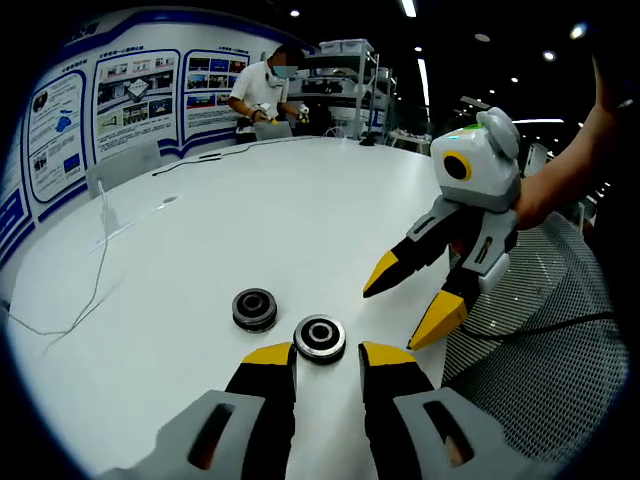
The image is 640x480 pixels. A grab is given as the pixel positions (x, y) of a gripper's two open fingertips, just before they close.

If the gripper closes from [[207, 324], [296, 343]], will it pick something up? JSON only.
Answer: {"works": false, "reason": "slips"}

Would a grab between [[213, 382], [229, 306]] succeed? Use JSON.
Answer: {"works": false, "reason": "slips"}

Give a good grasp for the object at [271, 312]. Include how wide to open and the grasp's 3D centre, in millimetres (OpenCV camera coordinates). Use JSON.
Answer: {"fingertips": [[223, 321], [286, 305]], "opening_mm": 66, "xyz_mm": [-68, 66, 190]}

